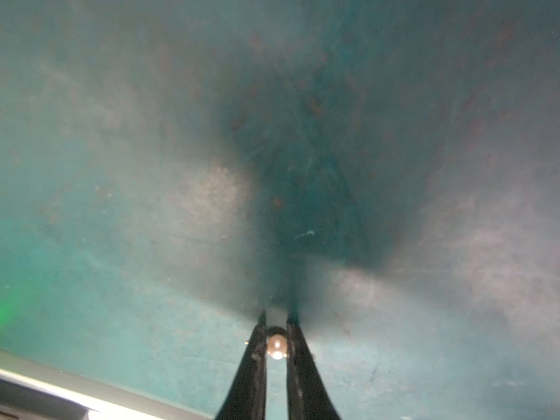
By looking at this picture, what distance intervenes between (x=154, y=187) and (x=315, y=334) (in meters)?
0.077

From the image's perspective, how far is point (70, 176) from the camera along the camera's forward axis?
0.223 ft

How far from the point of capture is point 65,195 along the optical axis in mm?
72

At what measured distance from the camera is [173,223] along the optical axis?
0.241 ft

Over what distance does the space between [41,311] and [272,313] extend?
4.26 inches

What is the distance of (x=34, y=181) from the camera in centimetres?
7.0

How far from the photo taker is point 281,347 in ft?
0.302

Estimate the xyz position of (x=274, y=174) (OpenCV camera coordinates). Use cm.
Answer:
(-0.1, -0.9, 6.3)

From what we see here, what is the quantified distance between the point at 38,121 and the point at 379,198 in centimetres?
9.5

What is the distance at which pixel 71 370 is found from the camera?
0.423 ft

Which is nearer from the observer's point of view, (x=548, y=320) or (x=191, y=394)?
(x=548, y=320)

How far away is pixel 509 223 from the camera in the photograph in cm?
6.5

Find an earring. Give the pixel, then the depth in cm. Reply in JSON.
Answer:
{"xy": [275, 345], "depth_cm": 9.2}

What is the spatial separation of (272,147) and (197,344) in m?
0.091

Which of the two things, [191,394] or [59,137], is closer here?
[59,137]

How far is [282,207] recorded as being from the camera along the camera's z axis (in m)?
0.067

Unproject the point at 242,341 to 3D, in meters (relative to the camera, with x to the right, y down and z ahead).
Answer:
(-0.016, 0.052, 0.100)
